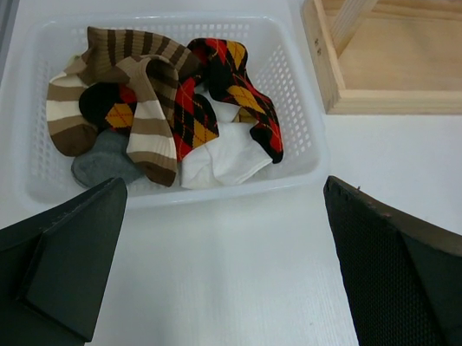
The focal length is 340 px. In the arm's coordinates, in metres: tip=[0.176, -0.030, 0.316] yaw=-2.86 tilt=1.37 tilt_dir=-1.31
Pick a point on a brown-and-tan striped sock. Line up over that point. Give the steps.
Brown-and-tan striped sock: pixel (159, 87)
Spot straight below the gripper: (189, 274)
Offset right in the image ≈ -0.053 m
Offset up in the image ≈ 0.210 m
Image right, in the arm's axes = (cos(yaw), sin(yaw)) = (cos(-2.86), sin(-2.86)) = (-0.961, -0.278)
Image up, in the arm's axes = (-sin(yaw), cos(yaw)) = (0.278, -0.961)
Move = offset right × image right + offset up × image up = -0.053 × (-0.961, -0.278) + 0.210 × (0.278, -0.961) = (0.109, -0.187) m
Target = tip + move = (0.176, -0.030) + (0.109, -0.187) = (0.285, -0.217) m
Length of the move = √(0.109² + (-0.187)²) = 0.216 m
Lined up to begin with (within 0.02 m)? 0.216 ≥ 0.02, so no
